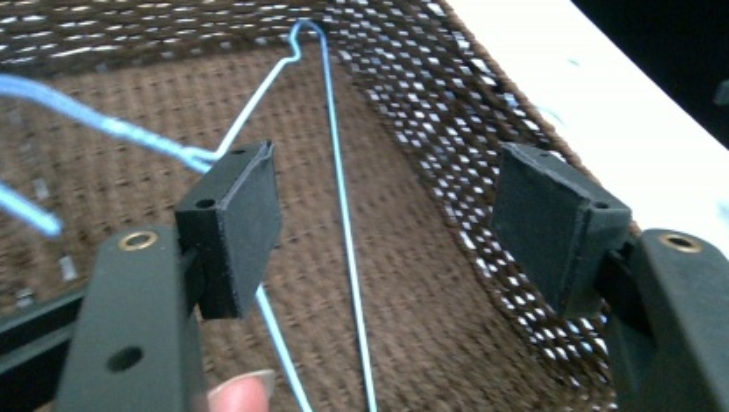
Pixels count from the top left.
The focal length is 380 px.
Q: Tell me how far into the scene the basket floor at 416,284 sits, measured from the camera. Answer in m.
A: Its depth is about 0.267m.
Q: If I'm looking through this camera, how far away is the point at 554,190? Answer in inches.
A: Depth: 3.5in.
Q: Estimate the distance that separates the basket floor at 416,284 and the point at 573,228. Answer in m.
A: About 0.192m apart.
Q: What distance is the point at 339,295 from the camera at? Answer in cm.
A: About 24.5cm.
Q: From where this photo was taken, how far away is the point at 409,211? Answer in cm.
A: Depth: 29.8cm.
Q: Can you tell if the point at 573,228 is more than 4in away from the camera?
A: no
